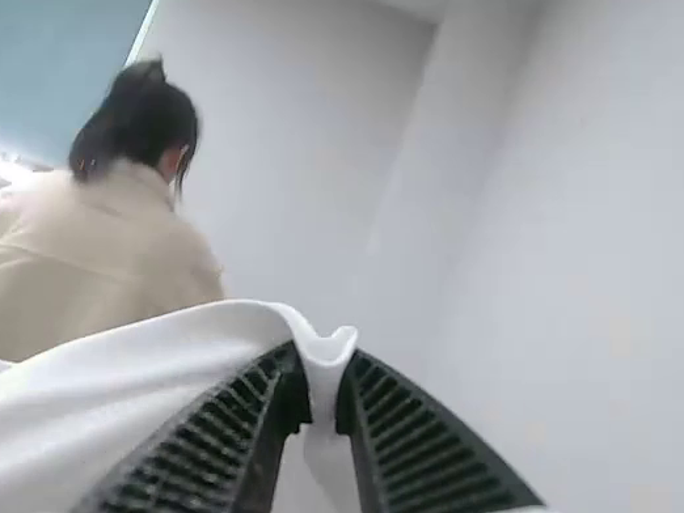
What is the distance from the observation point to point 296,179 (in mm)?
1069

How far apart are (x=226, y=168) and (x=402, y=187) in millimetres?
326

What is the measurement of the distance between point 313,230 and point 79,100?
1065mm

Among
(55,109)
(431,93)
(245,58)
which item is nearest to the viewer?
(431,93)

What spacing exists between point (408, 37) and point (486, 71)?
0.21 m

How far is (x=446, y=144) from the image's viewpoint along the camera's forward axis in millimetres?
971

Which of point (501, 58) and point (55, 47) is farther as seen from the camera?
point (55, 47)

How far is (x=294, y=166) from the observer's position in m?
1.07

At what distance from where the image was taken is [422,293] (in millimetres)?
919

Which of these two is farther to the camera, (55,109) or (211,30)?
(55,109)

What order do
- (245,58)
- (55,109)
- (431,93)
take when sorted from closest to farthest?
1. (431,93)
2. (245,58)
3. (55,109)

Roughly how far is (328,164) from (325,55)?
0.705 feet

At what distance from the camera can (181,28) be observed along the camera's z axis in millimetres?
1104

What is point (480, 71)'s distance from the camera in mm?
1000

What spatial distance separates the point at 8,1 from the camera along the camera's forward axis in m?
1.77

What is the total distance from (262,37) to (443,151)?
42.2 centimetres

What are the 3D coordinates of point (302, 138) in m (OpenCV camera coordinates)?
(-0.073, -0.217, 1.085)

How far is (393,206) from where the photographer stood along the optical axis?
0.95 m

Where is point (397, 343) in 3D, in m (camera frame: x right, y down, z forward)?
(0.084, 0.132, 0.902)

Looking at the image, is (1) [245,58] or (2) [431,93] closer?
(2) [431,93]

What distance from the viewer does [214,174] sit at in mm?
1057

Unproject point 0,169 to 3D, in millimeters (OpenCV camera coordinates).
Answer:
(-942, -241, 1662)

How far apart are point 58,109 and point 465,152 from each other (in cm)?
129.3
